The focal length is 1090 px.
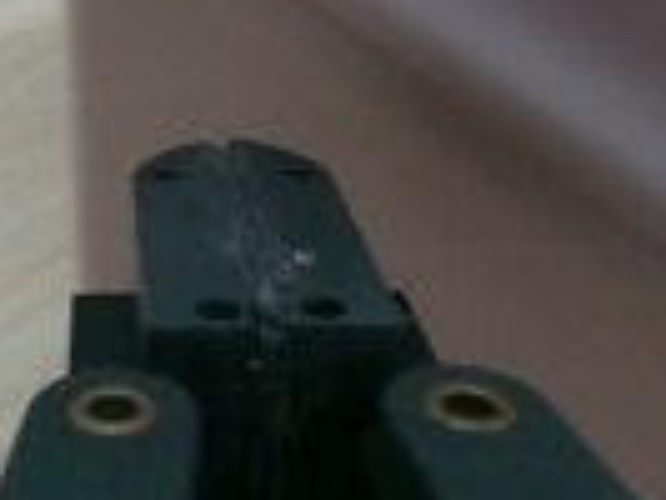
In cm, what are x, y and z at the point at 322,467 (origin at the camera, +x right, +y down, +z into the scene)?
(-0.1, 1.6, 8.2)

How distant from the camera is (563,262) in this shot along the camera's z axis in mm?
123

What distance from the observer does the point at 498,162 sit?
12.2cm

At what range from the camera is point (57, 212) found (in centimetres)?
25.2

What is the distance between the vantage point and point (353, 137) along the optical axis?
0.13 meters

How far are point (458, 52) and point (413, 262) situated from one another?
2.3cm

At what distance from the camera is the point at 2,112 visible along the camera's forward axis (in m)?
0.28

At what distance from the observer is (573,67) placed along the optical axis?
11.1cm

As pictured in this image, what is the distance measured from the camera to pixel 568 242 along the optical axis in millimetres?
121

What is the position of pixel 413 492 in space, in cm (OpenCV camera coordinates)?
(0.4, 1.4, 6.9)

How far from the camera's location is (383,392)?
7.5cm

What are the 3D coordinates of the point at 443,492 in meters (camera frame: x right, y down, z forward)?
(0.006, 0.014, 0.066)

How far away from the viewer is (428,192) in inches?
5.19

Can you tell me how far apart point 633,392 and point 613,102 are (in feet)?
0.11

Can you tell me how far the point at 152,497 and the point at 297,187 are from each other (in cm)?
4.3
